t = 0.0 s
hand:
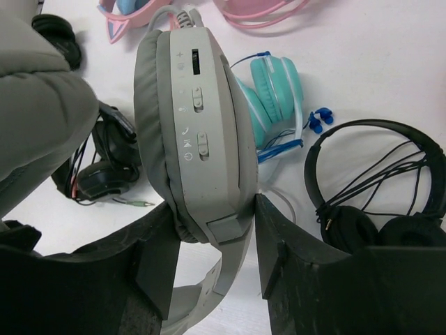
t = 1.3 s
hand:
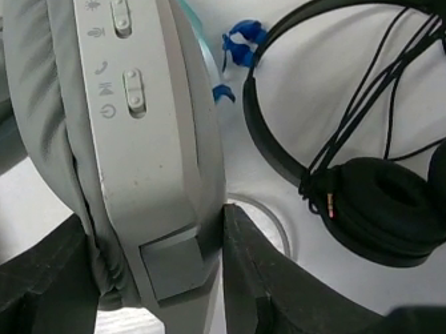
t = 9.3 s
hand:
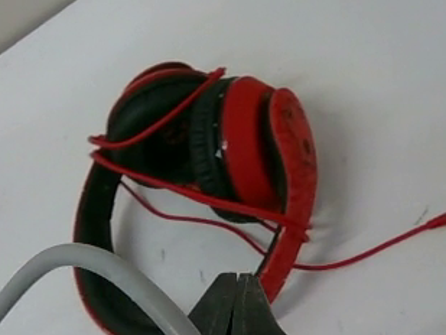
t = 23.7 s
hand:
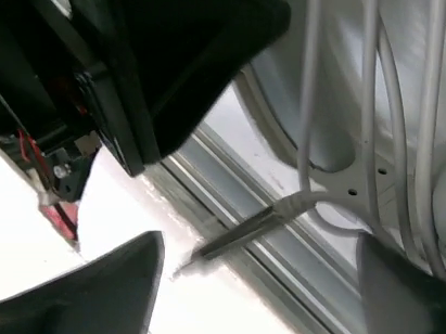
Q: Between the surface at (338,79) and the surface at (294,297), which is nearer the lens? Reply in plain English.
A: The nearer to the camera, of the surface at (294,297) and the surface at (338,79), is the surface at (338,79).
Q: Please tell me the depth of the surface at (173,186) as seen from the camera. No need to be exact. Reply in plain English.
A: The distance from the camera to the surface at (173,186) is 31 centimeters.
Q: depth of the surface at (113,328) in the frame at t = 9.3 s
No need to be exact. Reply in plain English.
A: The depth at the surface at (113,328) in the frame at t = 9.3 s is 35 centimeters.
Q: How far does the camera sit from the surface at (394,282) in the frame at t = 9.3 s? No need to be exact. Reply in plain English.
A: The surface at (394,282) in the frame at t = 9.3 s has a depth from the camera of 32 centimeters.
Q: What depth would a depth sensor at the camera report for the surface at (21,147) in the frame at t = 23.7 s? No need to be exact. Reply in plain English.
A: Seen from the camera, the surface at (21,147) in the frame at t = 23.7 s lies at a depth of 39 centimeters.
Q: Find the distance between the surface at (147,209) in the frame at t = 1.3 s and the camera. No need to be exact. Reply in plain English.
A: Along the camera's viewing axis, the surface at (147,209) in the frame at t = 1.3 s is 12 centimeters out.
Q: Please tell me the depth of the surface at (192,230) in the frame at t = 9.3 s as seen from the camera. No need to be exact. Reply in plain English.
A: The surface at (192,230) in the frame at t = 9.3 s has a depth from the camera of 40 centimeters.
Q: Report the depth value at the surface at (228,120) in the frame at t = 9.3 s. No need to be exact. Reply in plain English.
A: Seen from the camera, the surface at (228,120) in the frame at t = 9.3 s lies at a depth of 31 centimeters.
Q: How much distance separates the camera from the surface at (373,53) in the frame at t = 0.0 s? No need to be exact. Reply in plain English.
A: Relative to the camera, the surface at (373,53) in the frame at t = 0.0 s sits at a depth of 37 centimeters.
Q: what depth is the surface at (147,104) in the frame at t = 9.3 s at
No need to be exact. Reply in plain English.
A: By my estimate, the surface at (147,104) in the frame at t = 9.3 s is 36 centimeters from the camera.
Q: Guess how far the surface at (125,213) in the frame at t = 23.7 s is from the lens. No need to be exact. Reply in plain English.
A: Seen from the camera, the surface at (125,213) in the frame at t = 23.7 s lies at a depth of 33 centimeters.
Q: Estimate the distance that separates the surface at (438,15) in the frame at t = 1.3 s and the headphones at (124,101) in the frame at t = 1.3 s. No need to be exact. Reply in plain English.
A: Measured in 3D, the distance from the surface at (438,15) in the frame at t = 1.3 s to the headphones at (124,101) in the frame at t = 1.3 s is 29 centimeters.
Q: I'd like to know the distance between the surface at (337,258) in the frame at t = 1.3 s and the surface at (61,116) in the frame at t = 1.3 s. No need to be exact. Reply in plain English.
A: The surface at (61,116) in the frame at t = 1.3 s lies at a distance from the surface at (337,258) in the frame at t = 1.3 s of about 26 centimeters.
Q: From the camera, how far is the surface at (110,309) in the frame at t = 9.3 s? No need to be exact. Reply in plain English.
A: Relative to the camera, the surface at (110,309) in the frame at t = 9.3 s sits at a depth of 36 centimeters.
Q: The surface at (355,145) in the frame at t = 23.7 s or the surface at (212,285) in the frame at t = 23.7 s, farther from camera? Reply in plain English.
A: Seen from the camera, of the surface at (355,145) in the frame at t = 23.7 s and the surface at (212,285) in the frame at t = 23.7 s the further one is the surface at (212,285) in the frame at t = 23.7 s.
